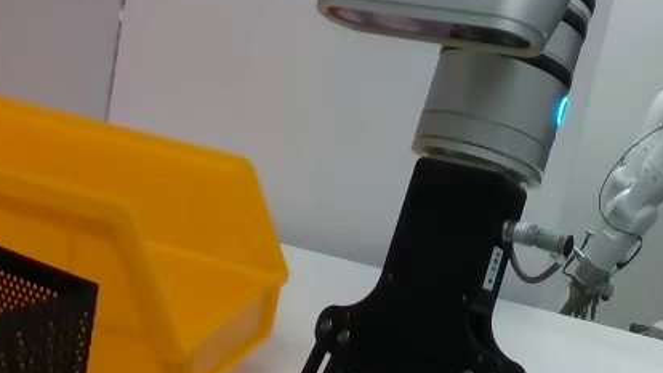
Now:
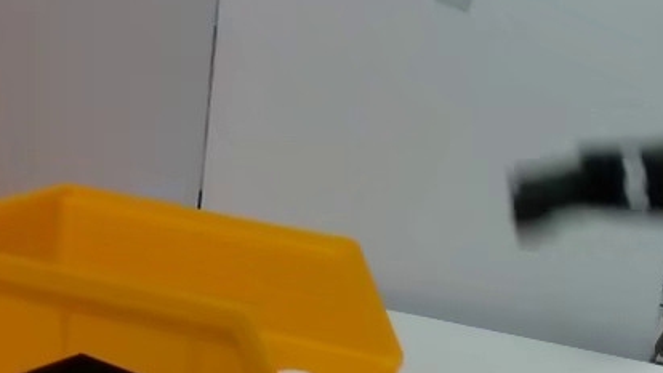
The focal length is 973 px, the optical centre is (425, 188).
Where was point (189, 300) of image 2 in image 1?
[70, 191]
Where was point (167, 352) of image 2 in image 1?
[46, 243]
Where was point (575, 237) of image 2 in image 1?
hidden
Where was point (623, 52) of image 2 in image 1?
hidden
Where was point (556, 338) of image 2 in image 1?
hidden
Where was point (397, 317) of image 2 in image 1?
[296, 251]
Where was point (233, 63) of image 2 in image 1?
out of view
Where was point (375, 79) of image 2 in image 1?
[289, 16]
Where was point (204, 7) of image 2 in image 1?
out of view
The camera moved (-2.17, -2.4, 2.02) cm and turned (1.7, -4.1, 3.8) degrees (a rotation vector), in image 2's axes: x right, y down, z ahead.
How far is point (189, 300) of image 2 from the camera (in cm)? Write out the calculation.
Match in image 1: (70, 191)
Lens distortion: small
Without the rotation = (70, 191) rotated by (-1.7, 4.1, -3.8) degrees = (149, 240)
Shift in y = 240 - 300 = -60 px
Pixels from centre = 240 - 188 = 52 px
Depth = (focal length × move down - pixels from centre × move ahead) / shift = (973 × (-2.4) - 52 × 2.02) / (-60) = (-2335.2 - 105.04) / (-60) = -2440.24 / (-60) = 40.7 cm
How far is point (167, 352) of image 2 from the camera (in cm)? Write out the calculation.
Match in image 1: (46, 243)
Lens distortion: small
Without the rotation = (46, 243) rotated by (-1.7, 4.1, -3.8) degrees = (129, 292)
Shift in y = 292 - 352 = -60 px
Pixels from centre = 292 - 188 = 104 px
Depth = (focal length × move down - pixels from centre × move ahead) / shift = (973 × (-2.4) - 104 × 2.02) / (-60) = (-2335.2 - 210.08) / (-60) = -2545.28 / (-60) = 42.4 cm
